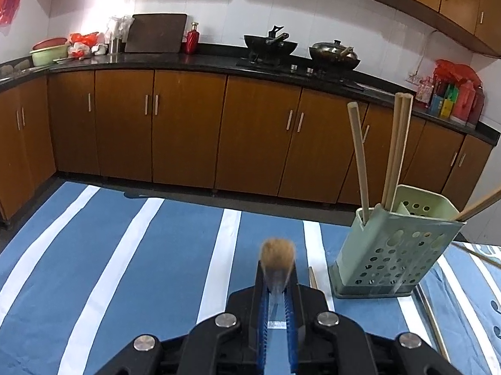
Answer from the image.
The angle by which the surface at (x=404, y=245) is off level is 85°.
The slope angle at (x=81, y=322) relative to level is 0°.
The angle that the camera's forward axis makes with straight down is 60°.
